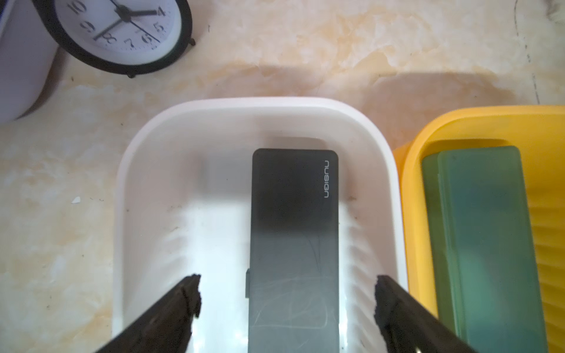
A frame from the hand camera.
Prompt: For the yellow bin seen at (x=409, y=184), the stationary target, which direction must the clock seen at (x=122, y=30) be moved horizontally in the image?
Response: right

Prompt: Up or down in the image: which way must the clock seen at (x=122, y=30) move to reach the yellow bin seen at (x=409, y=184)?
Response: down

